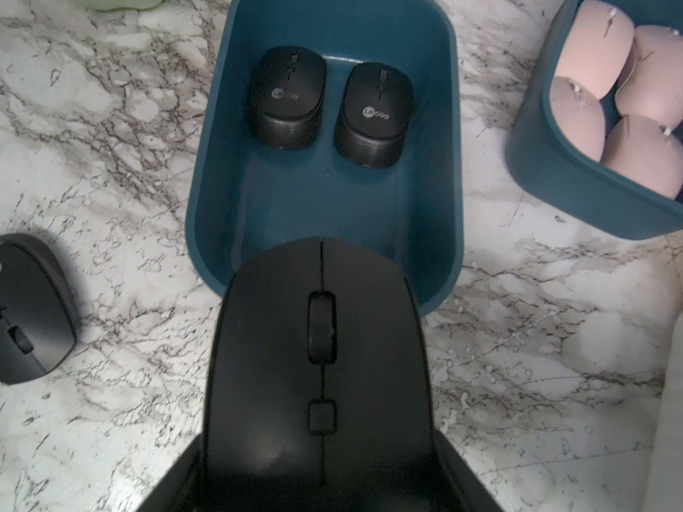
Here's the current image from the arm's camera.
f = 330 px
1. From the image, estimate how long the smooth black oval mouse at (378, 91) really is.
8.3 centimetres
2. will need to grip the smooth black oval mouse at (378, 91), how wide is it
5.5 centimetres
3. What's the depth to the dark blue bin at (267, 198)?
27.0 centimetres
